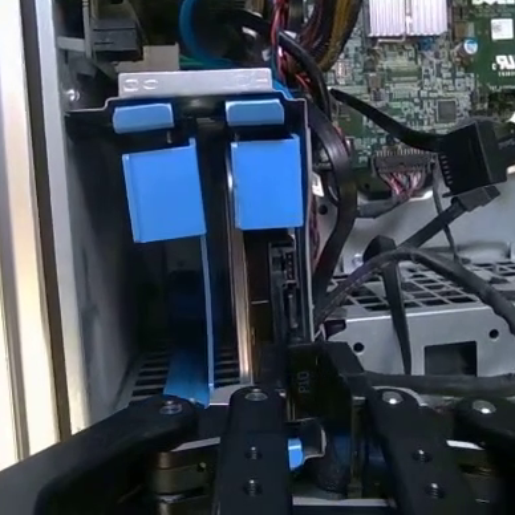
Sweeping your eyes across from the right edge, would the connector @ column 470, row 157 be seen before or after the midpoint?
before

To put the connector dead centre, is aiming the camera a bit more to the right the correct fix?
yes

